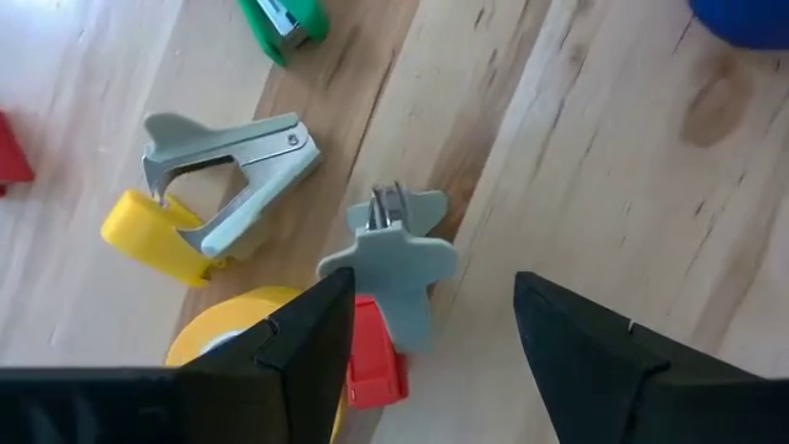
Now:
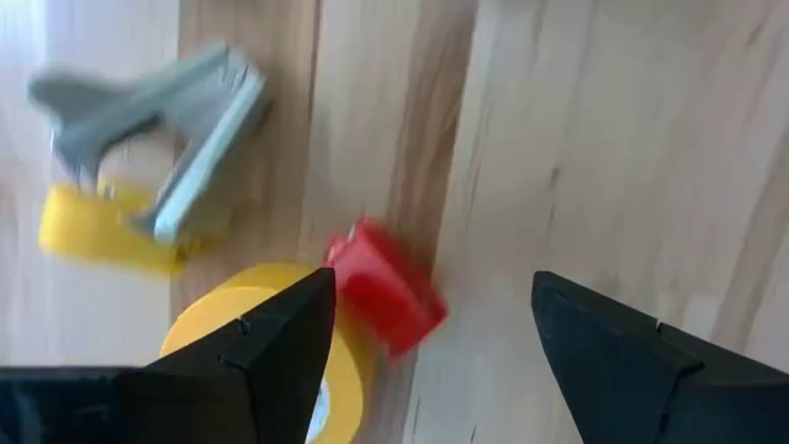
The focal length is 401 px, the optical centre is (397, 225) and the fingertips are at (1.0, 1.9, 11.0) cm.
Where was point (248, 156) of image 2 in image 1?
[288, 201]
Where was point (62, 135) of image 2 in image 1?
[152, 155]
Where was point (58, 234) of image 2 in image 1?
[118, 232]
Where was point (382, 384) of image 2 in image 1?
[347, 429]
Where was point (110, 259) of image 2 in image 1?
[150, 262]
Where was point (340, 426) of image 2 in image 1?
out of view
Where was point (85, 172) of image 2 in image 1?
[157, 188]
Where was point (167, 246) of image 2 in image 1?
[207, 259]
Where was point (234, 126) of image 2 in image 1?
[290, 177]
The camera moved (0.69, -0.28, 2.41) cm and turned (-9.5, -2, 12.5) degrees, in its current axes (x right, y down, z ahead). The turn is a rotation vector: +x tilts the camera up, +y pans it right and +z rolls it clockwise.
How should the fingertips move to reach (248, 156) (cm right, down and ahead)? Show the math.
Same point in image 1: (288, 201)
Lens distortion: small
Corrected for the turn = (288, 201) rotated by (9.5, 2, -12.5) degrees = (291, 157)
Parallax in x = 291 - 248 = 43 px
Pixels from centre = 291 - 397 = -106 px
Depth = (focal length · move right - pixels from centre · move ahead) / parallax = (401 · 0.69 - (-106) · 2.41) / 43 = (276.69 - (-255.46)) / 43 = 532.15 / 43 = 12.4 cm
Right of the camera = (x - centre x) · depth / focal length = (248 - 397) · 12.4 / 401 = -4.6 cm
Down from the camera = (y - centre y) · depth / focal length = (156 - 225) · 12.4 / 401 = -2.1 cm
Offset = (right, down, depth) - fingertips = (-4.6, -2.1, 12.4) - (1.0, 1.9, 11.0) = (-5.6, -4.0, 1.4) cm
If I closed now, would that point be between the fingertips? no
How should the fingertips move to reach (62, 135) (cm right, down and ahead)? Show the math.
Same point in image 1: (152, 155)
Lens distortion: small
Corrected for the turn = (152, 155) rotated by (9.5, 2, -12.5) degrees = (147, 142)
Parallax in x = 147 - 62 = 85 px
Pixels from centre = 147 - 397 = -250 px
Depth = (focal length · move right - pixels from centre · move ahead) / parallax = (401 · 0.69 - (-250) · 2.41) / 85 = (276.69 - (-602.5)) / 85 = 879.19 / 85 = 10.3 cm
Right of the camera = (x - centre x) · depth / focal length = (62 - 397) · 10.3 / 401 = -8.6 cm
Down from the camera = (y - centre y) · depth / focal length = (135 - 225) · 10.3 / 401 = -2.3 cm
Offset = (right, down, depth) - fingertips = (-8.6, -2.3, 10.3) - (1.0, 1.9, 11.0) = (-9.6, -4.2, -0.7) cm
If I closed now, would that point be between the fingertips? no
